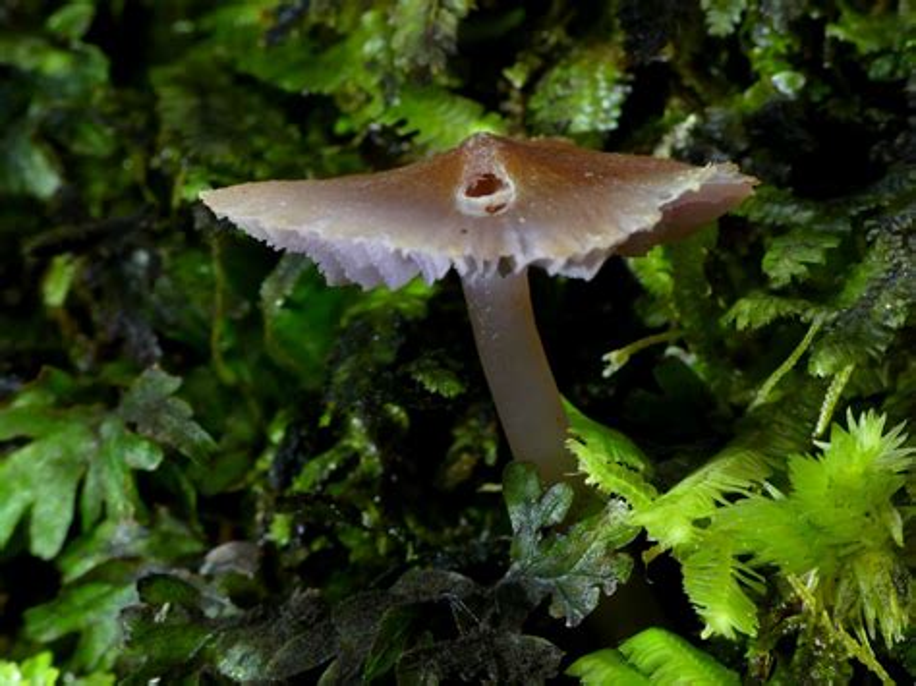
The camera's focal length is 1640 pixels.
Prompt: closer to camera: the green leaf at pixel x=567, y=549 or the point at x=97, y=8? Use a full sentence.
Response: Depth-wise, of the green leaf at pixel x=567, y=549 and the point at x=97, y=8, the nearer is the green leaf at pixel x=567, y=549.

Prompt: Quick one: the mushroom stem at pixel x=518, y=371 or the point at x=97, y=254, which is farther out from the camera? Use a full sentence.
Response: Of the point at x=97, y=254 and the mushroom stem at pixel x=518, y=371, the camera is farther from the point at x=97, y=254.

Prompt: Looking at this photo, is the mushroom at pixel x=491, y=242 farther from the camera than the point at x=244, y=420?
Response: no

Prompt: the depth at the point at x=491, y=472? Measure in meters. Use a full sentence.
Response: Seen from the camera, the point at x=491, y=472 lies at a depth of 0.147 meters.

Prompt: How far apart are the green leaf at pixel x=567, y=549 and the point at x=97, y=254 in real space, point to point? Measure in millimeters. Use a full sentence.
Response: The vector from the green leaf at pixel x=567, y=549 to the point at x=97, y=254 has a length of 71 millimeters.

